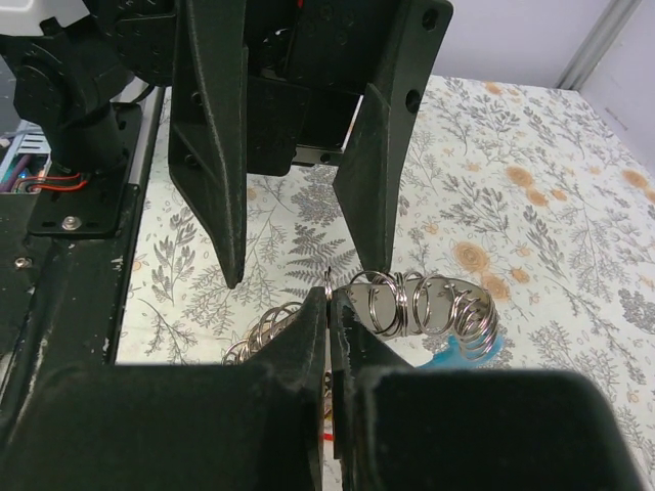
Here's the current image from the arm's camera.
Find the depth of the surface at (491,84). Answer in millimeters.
Roughly 680 mm
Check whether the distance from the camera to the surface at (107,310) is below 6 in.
No
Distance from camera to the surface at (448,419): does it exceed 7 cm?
No
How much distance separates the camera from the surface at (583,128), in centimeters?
Roughly 64.8 cm
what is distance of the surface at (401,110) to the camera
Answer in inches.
Roughly 6.7 in
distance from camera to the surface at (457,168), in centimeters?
Roughly 51.6 cm
